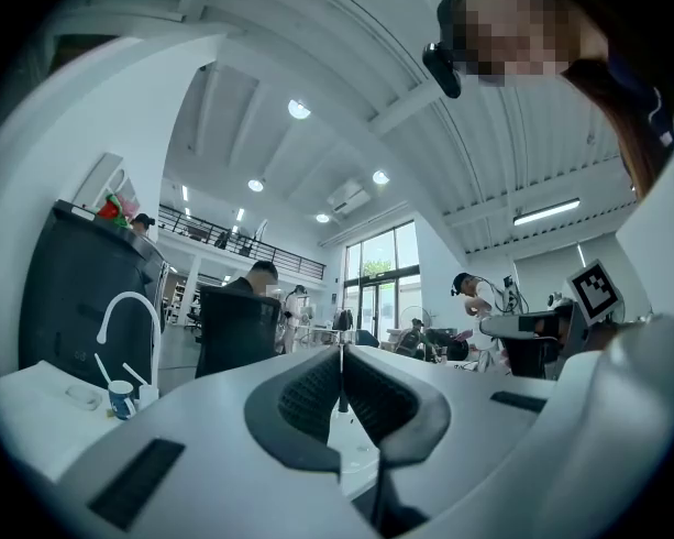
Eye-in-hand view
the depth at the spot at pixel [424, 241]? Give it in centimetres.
474.2 cm
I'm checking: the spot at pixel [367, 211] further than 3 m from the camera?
yes
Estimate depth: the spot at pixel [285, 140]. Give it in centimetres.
423.2 cm
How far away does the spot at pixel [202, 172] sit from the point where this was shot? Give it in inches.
176.6 in
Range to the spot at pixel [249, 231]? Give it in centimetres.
640.5 cm
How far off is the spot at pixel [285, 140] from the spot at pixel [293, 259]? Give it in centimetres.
457.2 cm
